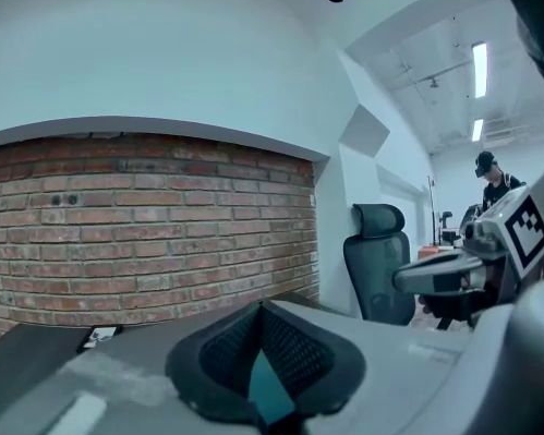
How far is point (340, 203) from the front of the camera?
75.3cm

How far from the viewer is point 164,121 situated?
39.0 cm

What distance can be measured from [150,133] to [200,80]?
259 mm

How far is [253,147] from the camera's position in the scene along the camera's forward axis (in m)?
0.692

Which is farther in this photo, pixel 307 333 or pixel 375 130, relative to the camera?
pixel 375 130

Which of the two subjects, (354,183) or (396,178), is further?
(396,178)

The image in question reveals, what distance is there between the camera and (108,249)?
37.1cm

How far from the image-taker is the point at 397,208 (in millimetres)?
742

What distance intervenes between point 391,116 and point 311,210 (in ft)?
5.808

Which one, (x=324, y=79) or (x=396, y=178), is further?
(x=396, y=178)

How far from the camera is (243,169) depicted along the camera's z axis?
66.0cm

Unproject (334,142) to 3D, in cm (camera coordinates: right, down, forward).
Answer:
(31.0, -36.8, 75.3)

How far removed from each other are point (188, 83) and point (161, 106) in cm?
13.2

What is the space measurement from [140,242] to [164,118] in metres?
0.399

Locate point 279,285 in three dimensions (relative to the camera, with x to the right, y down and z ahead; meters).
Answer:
(0.038, 0.308, 0.722)

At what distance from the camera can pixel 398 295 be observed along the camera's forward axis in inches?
26.11

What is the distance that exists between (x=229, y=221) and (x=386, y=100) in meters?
2.305

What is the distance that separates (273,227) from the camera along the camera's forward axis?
2.366 feet

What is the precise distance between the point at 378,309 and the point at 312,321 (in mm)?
761

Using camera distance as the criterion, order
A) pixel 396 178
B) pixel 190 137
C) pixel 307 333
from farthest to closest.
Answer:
pixel 396 178
pixel 190 137
pixel 307 333

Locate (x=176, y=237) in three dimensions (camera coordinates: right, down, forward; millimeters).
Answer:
(-324, 68, 500)

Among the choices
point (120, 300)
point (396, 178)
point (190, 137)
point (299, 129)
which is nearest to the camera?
point (120, 300)

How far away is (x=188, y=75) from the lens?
0.412 m
